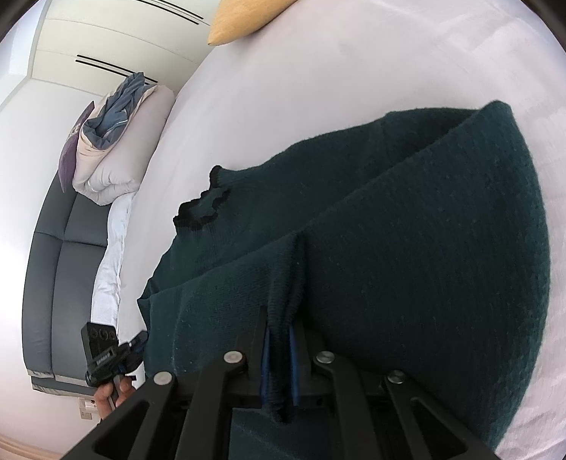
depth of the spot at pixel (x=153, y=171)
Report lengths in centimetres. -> roughly 75.0cm
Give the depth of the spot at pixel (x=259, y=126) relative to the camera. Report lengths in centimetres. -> roughly 22.3cm
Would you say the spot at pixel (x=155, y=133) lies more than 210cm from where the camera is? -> nope
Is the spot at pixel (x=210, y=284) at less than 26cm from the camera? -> yep
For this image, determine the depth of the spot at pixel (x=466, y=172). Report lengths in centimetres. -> roughly 6.4cm
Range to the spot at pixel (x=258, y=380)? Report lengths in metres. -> roughly 0.065m
